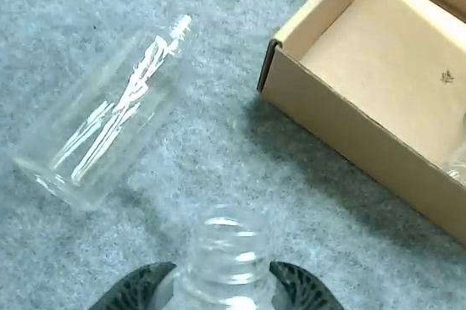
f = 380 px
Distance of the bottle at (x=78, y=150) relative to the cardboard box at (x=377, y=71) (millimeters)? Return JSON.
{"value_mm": 178}
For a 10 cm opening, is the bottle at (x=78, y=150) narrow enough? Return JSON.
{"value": true}
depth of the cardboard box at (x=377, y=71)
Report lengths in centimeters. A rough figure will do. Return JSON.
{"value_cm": 23}
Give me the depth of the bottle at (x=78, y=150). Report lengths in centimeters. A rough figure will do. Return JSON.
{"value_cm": 19}
